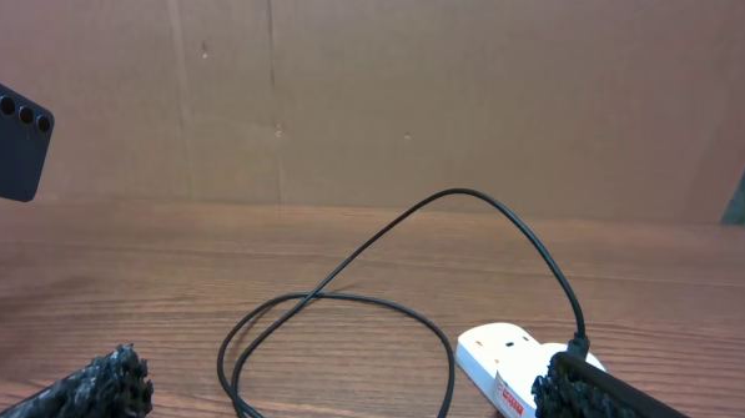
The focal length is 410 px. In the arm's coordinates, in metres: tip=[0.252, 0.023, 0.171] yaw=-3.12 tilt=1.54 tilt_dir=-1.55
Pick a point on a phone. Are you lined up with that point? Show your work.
Phone: at (3, 122)
Going straight down, the gripper lands: below the image
Error right in the image ≈ -0.244 m
Error up in the image ≈ 0.207 m
Image right, in the arm's axes = (cos(yaw), sin(yaw)) = (cos(-3.12), sin(-3.12)) = (-1.000, -0.022)
Image up, in the arm's axes = (-sin(yaw), cos(yaw)) = (0.022, -1.000)
Move = error right * image right + error up * image up = -0.244 * (-1.000, -0.022) + 0.207 * (0.022, -1.000) = (0.249, -0.202) m
Target = tip + move = (0.252, 0.023) + (0.249, -0.202) = (0.501, -0.179) m
Length of the move = sqrt(0.249^2 + (-0.202)^2) = 0.321 m
Lined up (within 0.02 m)? 0.321 >= 0.02, so no
